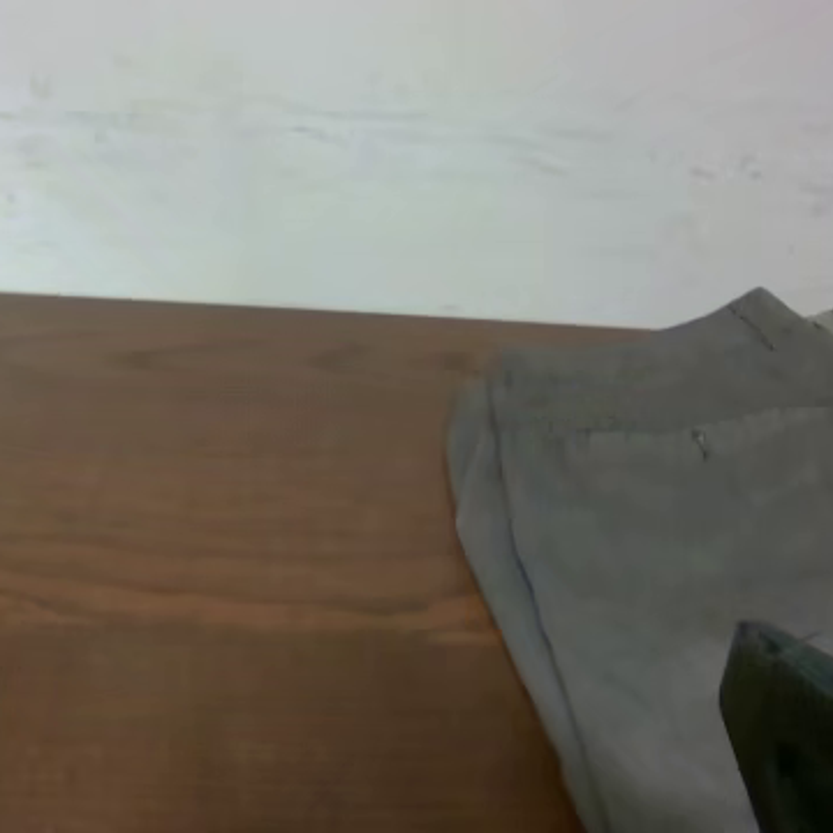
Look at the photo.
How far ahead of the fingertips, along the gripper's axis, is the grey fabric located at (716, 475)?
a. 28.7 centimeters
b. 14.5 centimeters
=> a. 28.7 centimeters
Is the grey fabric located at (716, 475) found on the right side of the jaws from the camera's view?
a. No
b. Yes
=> b. Yes
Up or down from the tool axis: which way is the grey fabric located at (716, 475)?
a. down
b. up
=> a. down
